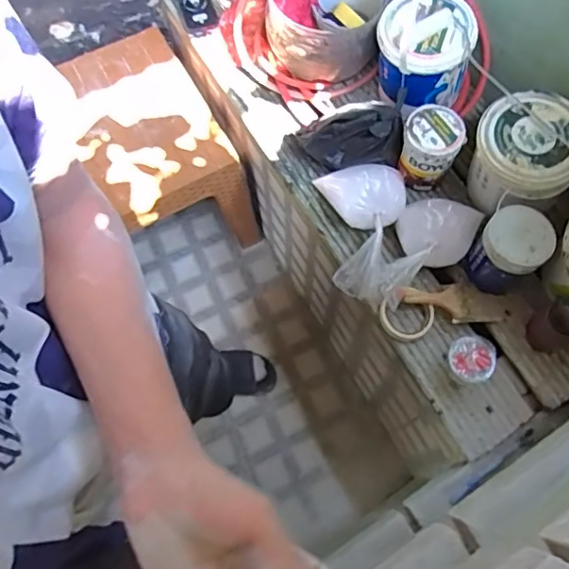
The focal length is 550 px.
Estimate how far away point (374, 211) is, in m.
0.96
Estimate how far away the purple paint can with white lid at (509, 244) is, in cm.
97.2
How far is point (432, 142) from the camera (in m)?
1.02
